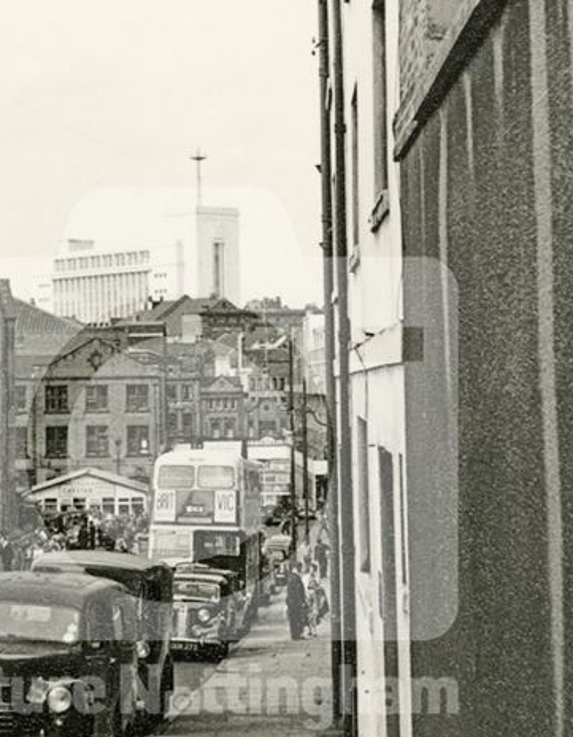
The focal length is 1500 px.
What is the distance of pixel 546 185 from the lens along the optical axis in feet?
13.0

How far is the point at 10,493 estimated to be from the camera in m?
57.2

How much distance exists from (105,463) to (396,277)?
58.9 m

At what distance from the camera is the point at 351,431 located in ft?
43.4

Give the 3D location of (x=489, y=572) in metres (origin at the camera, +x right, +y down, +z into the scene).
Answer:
(0.67, 0.67, 4.98)

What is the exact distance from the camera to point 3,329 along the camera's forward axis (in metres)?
56.9

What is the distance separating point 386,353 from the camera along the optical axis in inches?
328

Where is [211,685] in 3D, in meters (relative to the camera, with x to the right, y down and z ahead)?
(-1.04, 4.45, 20.89)

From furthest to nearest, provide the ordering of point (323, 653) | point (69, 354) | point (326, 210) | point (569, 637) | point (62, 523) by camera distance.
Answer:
point (69, 354), point (62, 523), point (323, 653), point (326, 210), point (569, 637)

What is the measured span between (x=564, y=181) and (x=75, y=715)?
9.40 meters

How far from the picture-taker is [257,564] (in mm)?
33741

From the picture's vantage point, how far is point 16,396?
199 feet

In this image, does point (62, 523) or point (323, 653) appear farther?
point (62, 523)

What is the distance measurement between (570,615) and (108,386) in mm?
65603

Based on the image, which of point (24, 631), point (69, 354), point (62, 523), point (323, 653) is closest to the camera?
point (24, 631)

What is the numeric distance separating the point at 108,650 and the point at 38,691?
146 centimetres

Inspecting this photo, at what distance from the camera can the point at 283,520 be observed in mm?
57735

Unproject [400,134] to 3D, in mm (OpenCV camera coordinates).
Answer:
(556, -1146, 7528)

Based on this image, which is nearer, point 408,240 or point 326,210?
point 408,240

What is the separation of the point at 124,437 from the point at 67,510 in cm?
1642

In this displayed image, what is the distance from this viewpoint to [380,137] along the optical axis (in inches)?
404

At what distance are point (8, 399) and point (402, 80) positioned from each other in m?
50.5

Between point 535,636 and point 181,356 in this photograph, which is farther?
point 181,356
